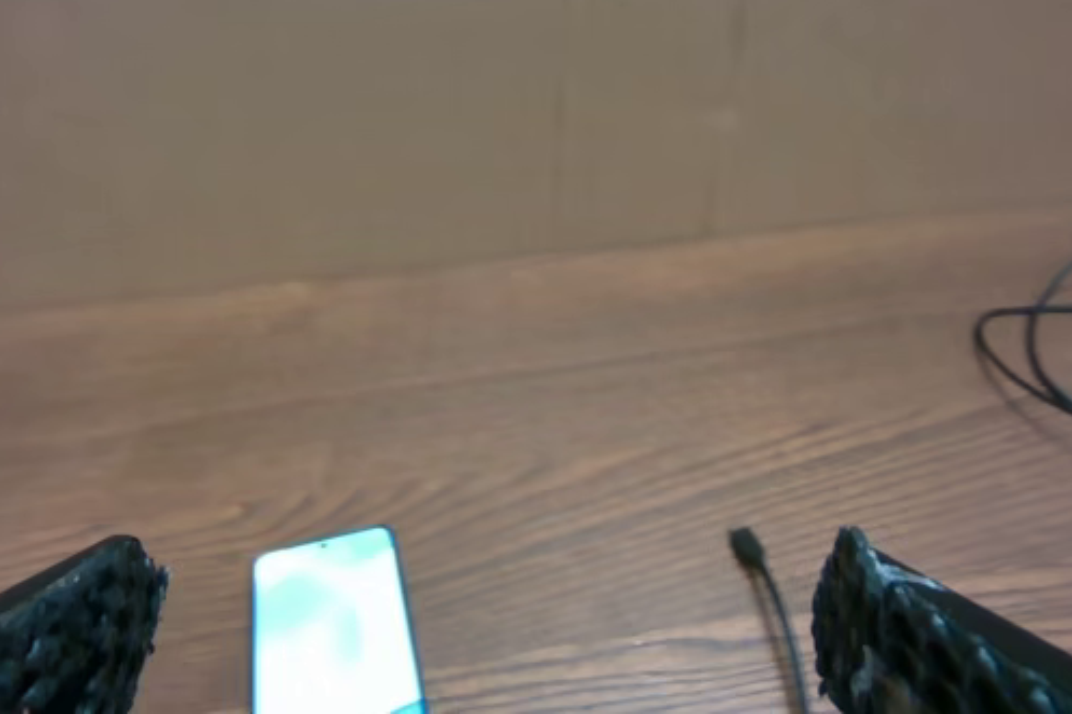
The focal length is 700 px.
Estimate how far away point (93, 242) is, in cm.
57.6
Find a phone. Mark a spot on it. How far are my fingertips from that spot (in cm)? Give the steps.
Where the fingertips would meet: pixel (489, 575), depth ≈ 9.5 cm
Phone: pixel (333, 626), depth ≈ 33.8 cm
Forward = object depth - fingertip depth = 33.8 - 9.5 = 24.3 cm
Right of the fingertips ≈ -7.8 cm
Down from the fingertips ≈ 11.1 cm
Straight-line distance = √(forward² + right² + down²) = √(24.3² + (-7.8)² + 11.1²) = 27.8 cm
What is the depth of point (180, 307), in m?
0.589
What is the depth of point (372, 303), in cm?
58.4
